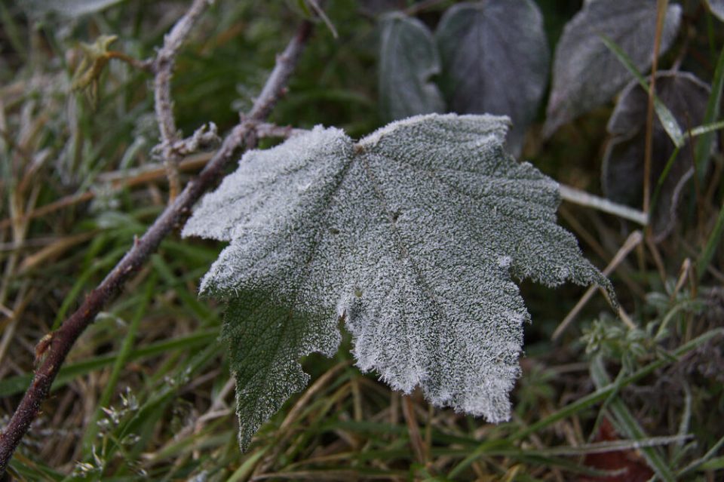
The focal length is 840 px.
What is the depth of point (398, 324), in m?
0.167
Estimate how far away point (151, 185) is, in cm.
28.0
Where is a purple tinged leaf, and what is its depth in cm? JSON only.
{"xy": [633, 145], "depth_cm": 23.1}
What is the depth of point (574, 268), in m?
0.171
